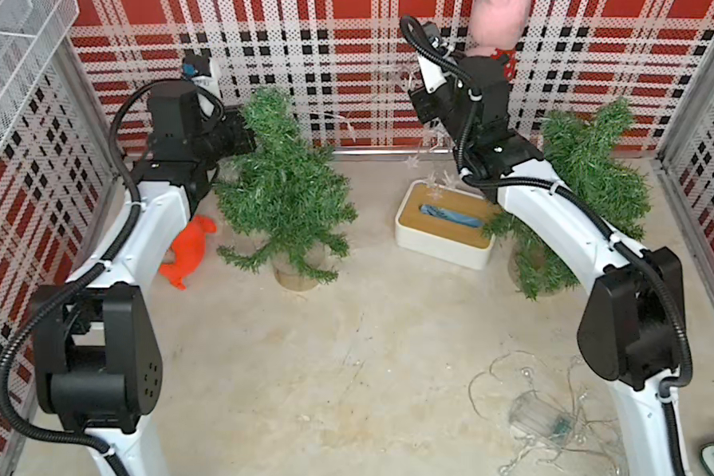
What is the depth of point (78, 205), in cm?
115.1
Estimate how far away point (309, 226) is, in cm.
86.9
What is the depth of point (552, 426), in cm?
86.9
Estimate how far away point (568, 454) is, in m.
0.84
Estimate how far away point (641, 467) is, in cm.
63.5
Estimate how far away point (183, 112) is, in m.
0.72
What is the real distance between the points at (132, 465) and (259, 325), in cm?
42.6
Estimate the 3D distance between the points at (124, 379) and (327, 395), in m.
0.44
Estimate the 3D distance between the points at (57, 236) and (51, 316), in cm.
63.8
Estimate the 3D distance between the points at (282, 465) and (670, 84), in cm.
99.6
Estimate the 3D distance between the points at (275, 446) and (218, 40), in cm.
70.4
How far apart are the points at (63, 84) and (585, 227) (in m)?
0.96
